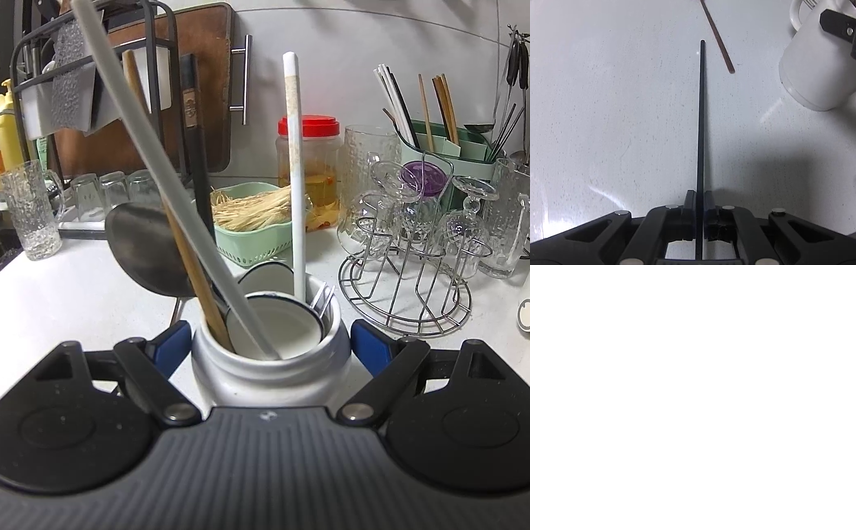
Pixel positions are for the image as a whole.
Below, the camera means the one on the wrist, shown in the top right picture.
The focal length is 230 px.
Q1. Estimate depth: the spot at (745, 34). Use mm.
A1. around 262 mm

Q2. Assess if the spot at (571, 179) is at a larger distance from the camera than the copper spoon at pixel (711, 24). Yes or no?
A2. no

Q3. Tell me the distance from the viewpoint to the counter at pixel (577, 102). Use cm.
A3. around 21.0 cm

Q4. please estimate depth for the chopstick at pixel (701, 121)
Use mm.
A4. around 213 mm

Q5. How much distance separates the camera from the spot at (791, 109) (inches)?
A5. around 9.2 in

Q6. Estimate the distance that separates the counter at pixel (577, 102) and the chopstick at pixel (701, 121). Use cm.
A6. around 12.5 cm

